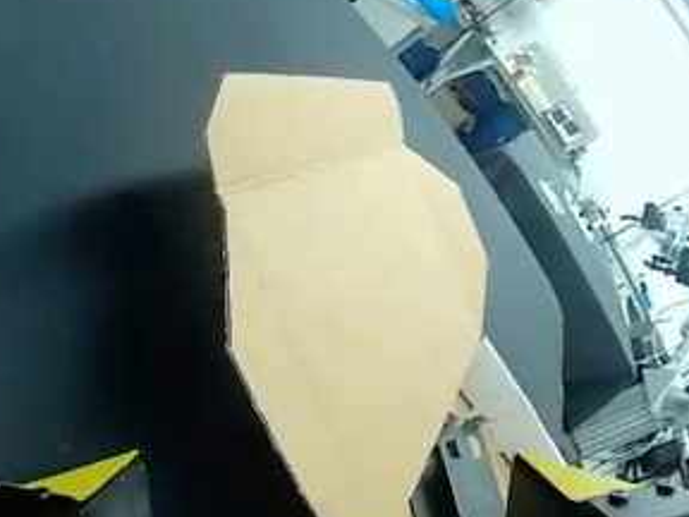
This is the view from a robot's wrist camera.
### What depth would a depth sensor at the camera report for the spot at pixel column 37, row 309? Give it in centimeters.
15.4 cm

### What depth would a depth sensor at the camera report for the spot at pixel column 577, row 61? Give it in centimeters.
397.4 cm

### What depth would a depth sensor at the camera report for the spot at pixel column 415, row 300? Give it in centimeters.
24.5 cm

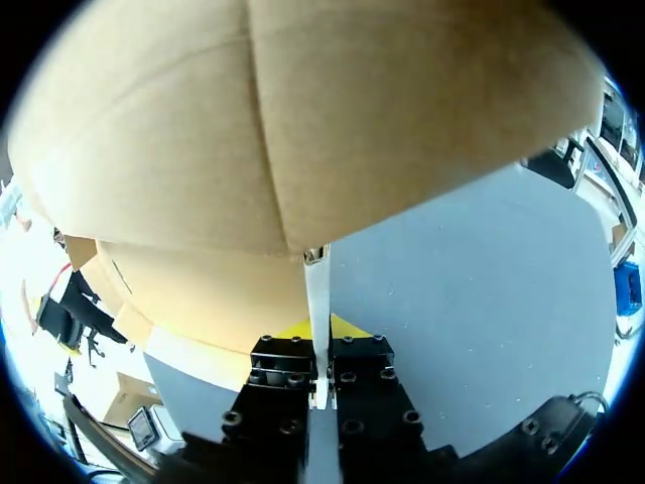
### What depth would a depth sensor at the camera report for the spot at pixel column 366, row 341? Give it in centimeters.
8.4 cm

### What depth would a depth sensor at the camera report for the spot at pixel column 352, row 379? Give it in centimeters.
6.1 cm

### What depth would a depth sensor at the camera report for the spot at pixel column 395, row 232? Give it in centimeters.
26.6 cm

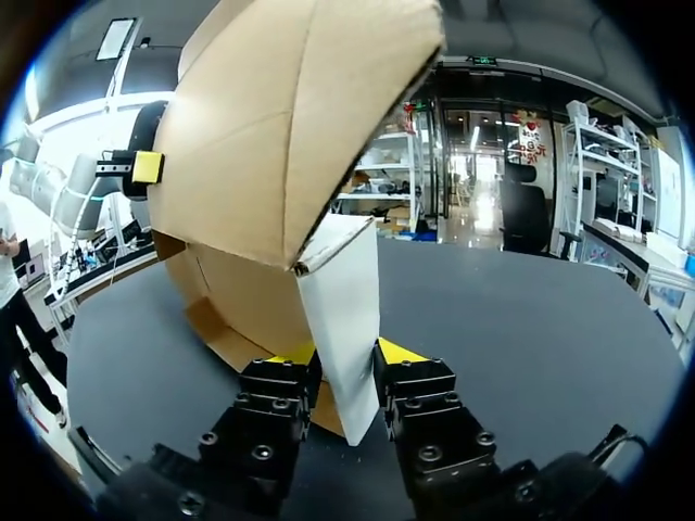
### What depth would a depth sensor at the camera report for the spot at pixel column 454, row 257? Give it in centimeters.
41.8 cm

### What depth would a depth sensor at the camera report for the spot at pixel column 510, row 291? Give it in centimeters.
27.3 cm

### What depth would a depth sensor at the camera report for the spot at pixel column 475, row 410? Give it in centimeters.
12.1 cm

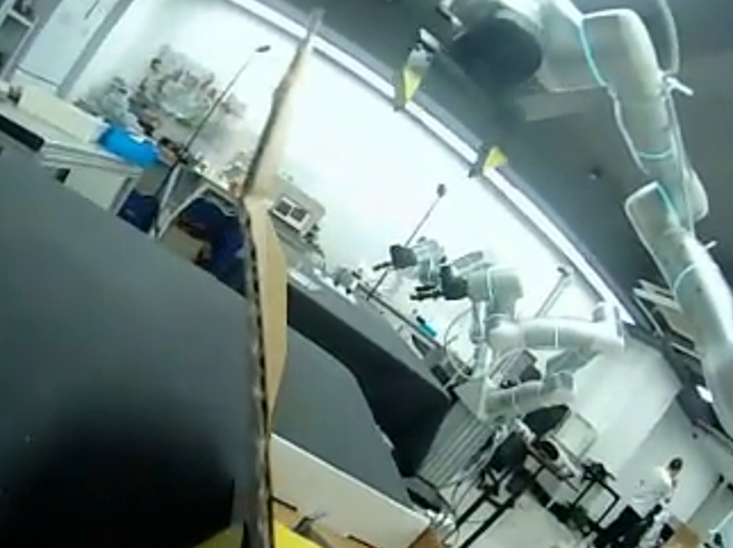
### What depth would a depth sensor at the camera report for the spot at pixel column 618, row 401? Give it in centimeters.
540.5 cm

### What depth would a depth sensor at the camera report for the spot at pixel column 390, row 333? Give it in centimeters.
172.6 cm

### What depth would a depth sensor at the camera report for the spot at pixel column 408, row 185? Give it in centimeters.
479.5 cm

